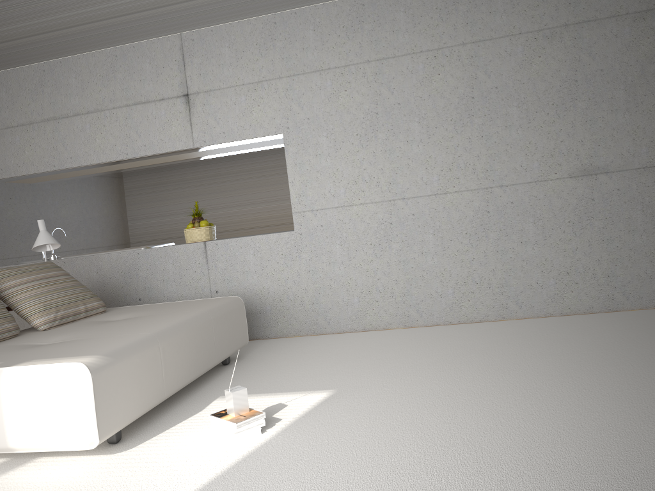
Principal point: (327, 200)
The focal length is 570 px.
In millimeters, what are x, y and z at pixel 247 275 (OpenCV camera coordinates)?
(-790, 744, 5563)

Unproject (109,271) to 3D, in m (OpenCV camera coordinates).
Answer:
(-2.27, 0.74, 5.90)

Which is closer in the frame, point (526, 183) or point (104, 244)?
point (526, 183)

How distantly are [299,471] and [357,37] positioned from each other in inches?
156

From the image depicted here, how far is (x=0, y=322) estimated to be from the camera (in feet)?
12.9

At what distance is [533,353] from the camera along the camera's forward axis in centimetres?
385

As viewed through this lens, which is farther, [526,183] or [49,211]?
[49,211]

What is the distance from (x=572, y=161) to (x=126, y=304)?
453 cm

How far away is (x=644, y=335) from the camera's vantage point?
397 centimetres

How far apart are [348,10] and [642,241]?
3320mm

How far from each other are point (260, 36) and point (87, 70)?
76.4 inches

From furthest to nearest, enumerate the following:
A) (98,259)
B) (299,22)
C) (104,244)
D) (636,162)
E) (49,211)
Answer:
(104,244)
(49,211)
(98,259)
(299,22)
(636,162)

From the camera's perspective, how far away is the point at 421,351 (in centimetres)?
430

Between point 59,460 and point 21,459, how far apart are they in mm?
258

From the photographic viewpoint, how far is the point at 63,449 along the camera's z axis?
288 cm

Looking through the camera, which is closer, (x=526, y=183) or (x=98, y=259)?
(x=526, y=183)

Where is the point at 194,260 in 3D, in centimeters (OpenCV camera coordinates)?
(-134, 61, 569)

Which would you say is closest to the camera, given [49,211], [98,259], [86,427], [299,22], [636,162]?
[86,427]

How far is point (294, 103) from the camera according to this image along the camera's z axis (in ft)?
17.9

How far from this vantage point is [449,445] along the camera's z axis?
256 centimetres

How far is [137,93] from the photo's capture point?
584 cm

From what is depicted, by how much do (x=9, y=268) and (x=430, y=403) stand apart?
3.39 meters

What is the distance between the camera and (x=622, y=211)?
4.82 meters
